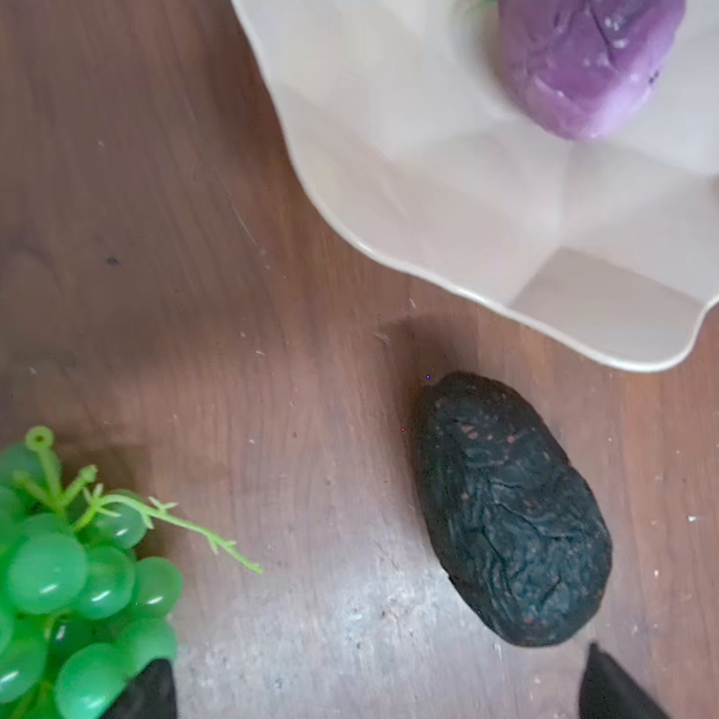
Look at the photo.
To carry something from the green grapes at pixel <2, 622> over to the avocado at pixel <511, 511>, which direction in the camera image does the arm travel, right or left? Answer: Right
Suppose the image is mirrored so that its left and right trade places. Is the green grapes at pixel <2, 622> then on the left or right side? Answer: Right
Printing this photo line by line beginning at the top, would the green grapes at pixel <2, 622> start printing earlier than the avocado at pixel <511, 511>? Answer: No
